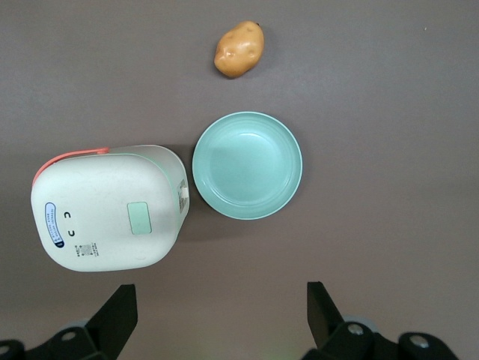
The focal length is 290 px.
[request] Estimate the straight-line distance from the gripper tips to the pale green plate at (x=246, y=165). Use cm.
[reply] Approximately 40 cm
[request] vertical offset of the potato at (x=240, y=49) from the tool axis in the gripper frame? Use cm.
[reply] Up 22 cm
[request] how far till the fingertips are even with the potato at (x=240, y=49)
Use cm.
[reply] Approximately 33 cm
